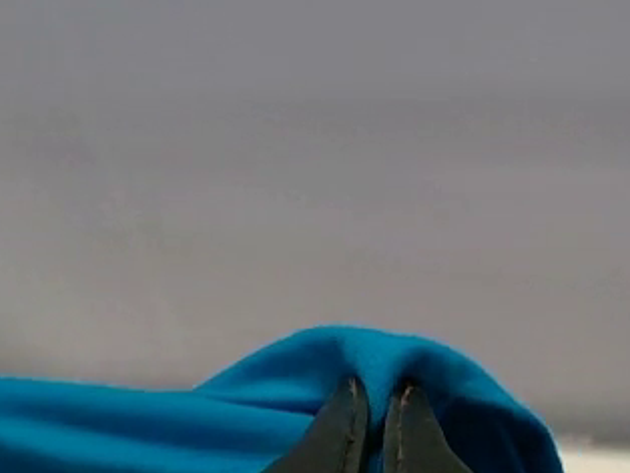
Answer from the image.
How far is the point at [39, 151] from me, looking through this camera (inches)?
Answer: Roughly 33 in from the viewpoint.
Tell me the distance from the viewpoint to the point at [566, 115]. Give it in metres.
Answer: 0.64 m, roughly.
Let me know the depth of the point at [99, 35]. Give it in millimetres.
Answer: The point at [99, 35] sits about 754 mm away.
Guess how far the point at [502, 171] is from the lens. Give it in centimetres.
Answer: The point at [502, 171] sits about 68 cm away.
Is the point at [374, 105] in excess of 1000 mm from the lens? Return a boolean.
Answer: False
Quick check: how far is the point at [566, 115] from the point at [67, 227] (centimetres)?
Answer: Close to 54 cm.
